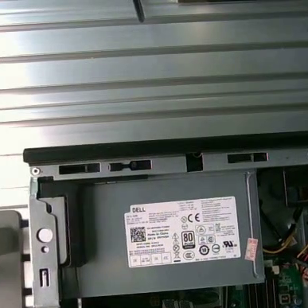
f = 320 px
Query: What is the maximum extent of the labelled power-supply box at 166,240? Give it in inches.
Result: 5 inches
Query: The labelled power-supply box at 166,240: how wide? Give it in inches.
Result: 3 inches
